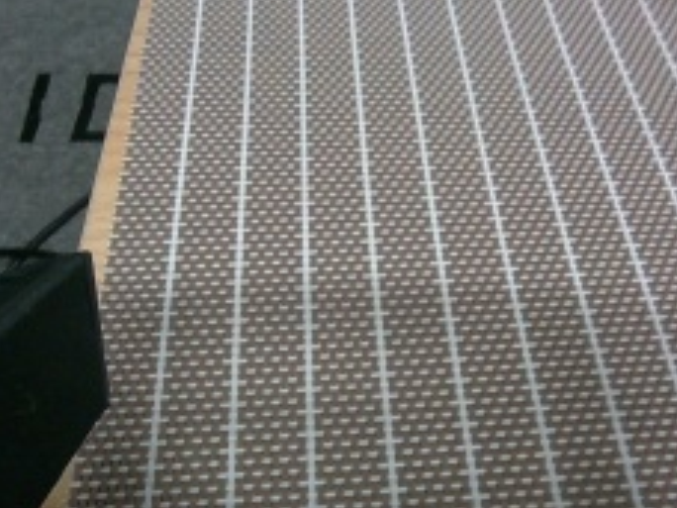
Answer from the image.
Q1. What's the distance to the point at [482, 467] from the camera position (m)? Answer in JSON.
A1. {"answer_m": 0.103}

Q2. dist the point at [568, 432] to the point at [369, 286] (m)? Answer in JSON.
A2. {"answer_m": 0.043}

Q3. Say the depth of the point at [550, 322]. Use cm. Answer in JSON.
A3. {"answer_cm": 11.7}

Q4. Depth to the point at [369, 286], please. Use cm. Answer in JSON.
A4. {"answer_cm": 12.2}

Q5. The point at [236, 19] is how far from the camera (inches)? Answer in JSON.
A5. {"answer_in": 6.5}

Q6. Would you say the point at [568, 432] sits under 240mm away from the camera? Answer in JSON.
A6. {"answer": true}

